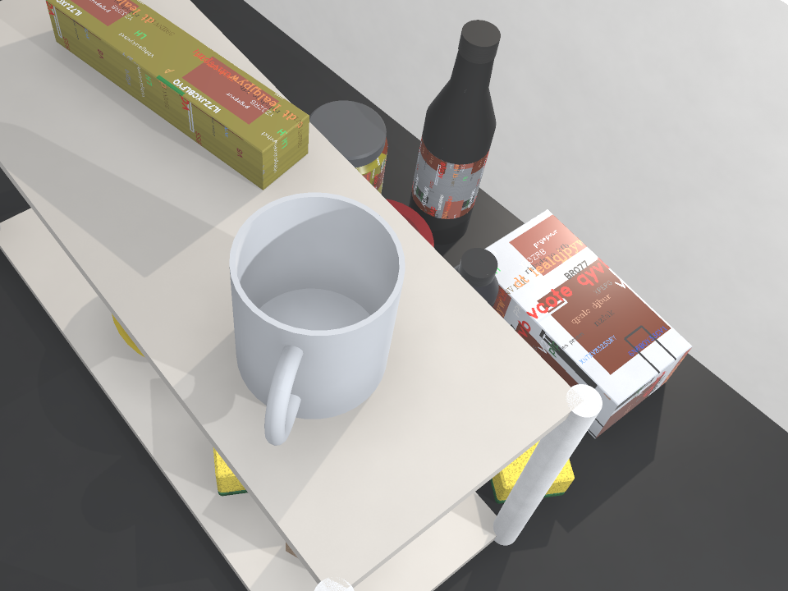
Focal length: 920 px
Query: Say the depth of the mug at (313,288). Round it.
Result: 55 centimetres
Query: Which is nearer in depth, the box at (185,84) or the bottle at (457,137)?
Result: the box
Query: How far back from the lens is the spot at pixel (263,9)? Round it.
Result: 149 centimetres
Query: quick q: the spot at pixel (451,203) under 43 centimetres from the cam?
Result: no
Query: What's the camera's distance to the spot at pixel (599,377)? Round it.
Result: 74 centimetres
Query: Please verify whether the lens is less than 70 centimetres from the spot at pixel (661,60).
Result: no
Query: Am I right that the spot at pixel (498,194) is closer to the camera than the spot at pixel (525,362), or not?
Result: no
